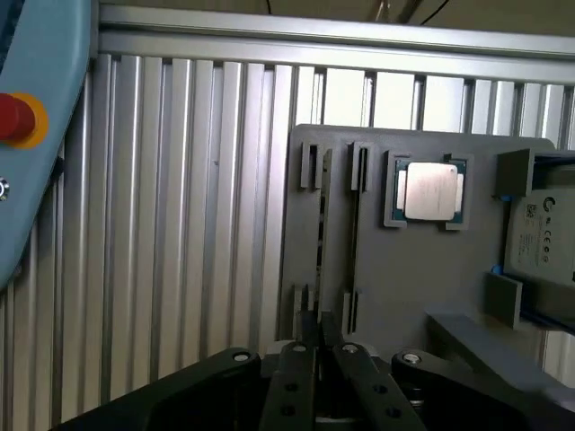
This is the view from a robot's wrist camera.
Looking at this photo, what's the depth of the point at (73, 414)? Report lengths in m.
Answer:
0.286
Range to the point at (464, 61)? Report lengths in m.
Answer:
0.276
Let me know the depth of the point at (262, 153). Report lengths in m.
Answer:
0.281
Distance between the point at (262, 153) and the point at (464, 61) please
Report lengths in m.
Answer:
0.175
